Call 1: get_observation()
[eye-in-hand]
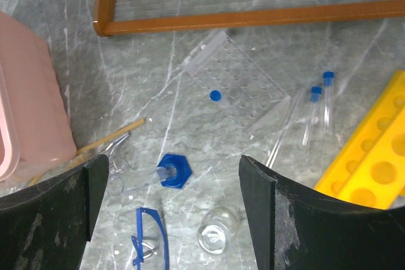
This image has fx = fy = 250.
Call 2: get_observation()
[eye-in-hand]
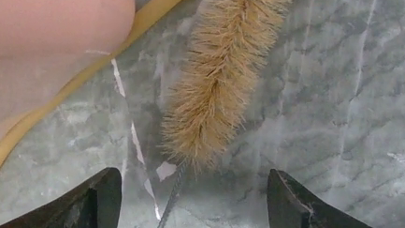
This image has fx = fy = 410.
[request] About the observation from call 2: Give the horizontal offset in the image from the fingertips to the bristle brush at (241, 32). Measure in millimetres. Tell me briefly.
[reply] It's 17 mm to the right.
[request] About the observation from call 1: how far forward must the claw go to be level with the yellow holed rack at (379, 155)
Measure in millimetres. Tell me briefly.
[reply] About 53 mm.
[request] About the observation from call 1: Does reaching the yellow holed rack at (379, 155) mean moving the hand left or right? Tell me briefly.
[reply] Going by the photo, right.
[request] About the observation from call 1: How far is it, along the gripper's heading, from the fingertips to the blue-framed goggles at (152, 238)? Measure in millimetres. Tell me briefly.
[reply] Roughly 41 mm.
